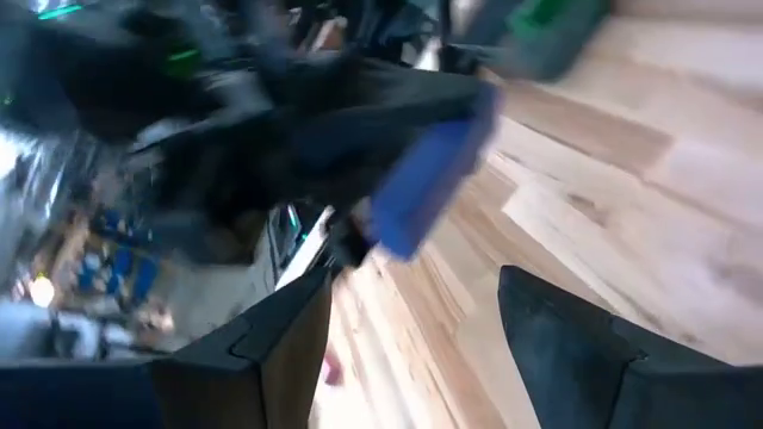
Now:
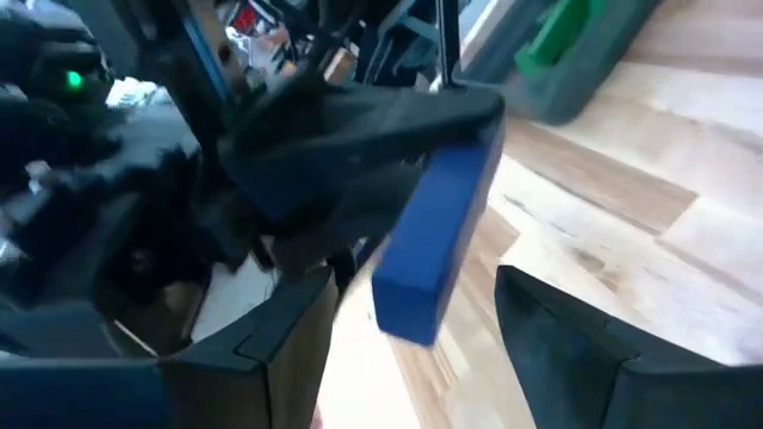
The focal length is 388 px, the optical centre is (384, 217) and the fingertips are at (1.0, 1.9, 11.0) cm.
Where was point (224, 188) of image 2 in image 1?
[283, 143]
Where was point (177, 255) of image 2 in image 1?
[252, 190]
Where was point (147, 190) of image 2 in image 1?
[232, 142]
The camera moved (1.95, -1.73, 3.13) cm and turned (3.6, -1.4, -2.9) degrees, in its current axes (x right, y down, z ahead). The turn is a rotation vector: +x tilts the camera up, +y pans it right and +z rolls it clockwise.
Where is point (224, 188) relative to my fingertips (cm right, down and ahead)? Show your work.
Same point in image 1: (283, 143)
Lens distortion: small
With the camera's turn undone = (283, 143) rotated by (-3.6, 1.4, 2.9) degrees = (297, 164)
Parallax in x = 297 − 224 = 73 px
Pixels from centre = 297 − 384 = -87 px
Depth = (focal length × move right − pixels from centre × move ahead) ÷ parallax = (388 × 1.95 − (-87) × 3.13) ÷ 73 = (756.6 − (-272.31)) ÷ 73 = 1028.91 ÷ 73 = 14.1 cm
Right of the camera = (x − centre x) × depth ÷ focal length = (224 − 384) × 14.1 ÷ 388 = -5.8 cm
Down from the camera = (y − centre y) × depth ÷ focal length = (188 − 217) × 14.1 ÷ 388 = -1.1 cm
From the fingertips = (right, down, depth) − fingertips = (-5.8, -1.1, 14.1) − (1.0, 1.9, 11.0) = (-6.8, -3.0, 3.1) cm
Between the fingers? no
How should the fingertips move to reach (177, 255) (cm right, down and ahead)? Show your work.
Same point in image 1: (252, 190)
Lens distortion: small
With the camera's turn undone = (252, 190) rotated by (-3.6, 1.4, 2.9) degrees = (264, 208)
Parallax in x = 264 − 177 = 87 px
Pixels from centre = 264 − 384 = -120 px
Depth = (focal length × move right − pixels from centre × move ahead) ÷ parallax = (388 × 1.95 − (-120) × 3.13) ÷ 87 = (756.6 − (-375.6)) ÷ 87 = 1132.2 ÷ 87 = 13.0 cm
Right of the camera = (x − centre x) × depth ÷ focal length = (177 − 384) × 13.0 ÷ 388 = -6.9 cm
Down from the camera = (y − centre y) × depth ÷ focal length = (255 − 217) × 13.0 ÷ 388 = 1.3 cm
From the fingertips = (right, down, depth) − fingertips = (-6.9, 1.3, 13.0) − (1.0, 1.9, 11.0) = (-7.9, -0.6, 2.0) cm
Between the fingers? no
